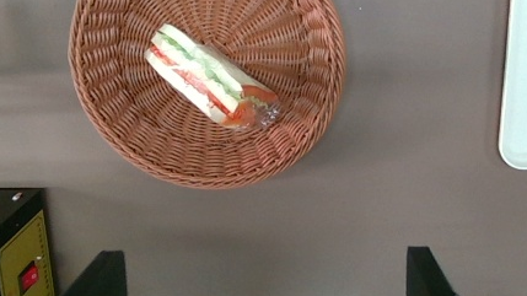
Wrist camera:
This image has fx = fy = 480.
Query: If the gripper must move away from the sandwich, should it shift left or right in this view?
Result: right
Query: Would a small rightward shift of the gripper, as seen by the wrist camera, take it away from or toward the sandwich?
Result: away from
